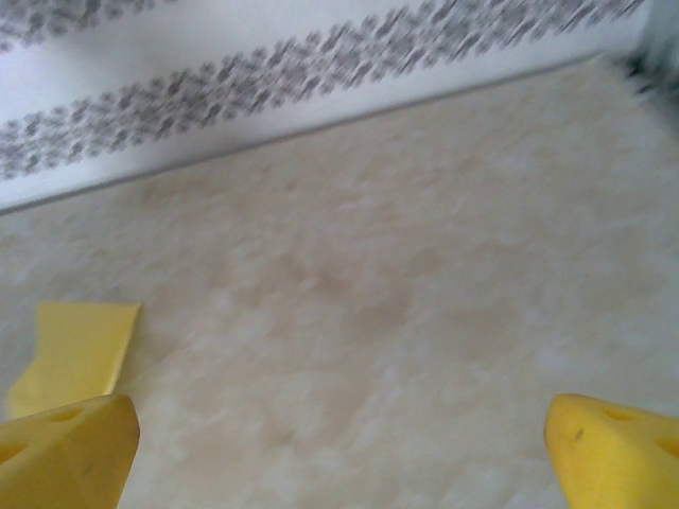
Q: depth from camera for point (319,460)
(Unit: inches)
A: 11.3in.
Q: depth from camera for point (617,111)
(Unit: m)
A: 0.419m.
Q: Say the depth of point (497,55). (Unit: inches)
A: 18.5in.
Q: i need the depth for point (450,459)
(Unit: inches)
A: 10.7in.
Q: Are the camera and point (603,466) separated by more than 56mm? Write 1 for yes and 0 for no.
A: 1
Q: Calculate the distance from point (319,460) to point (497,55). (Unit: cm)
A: 45.5cm.
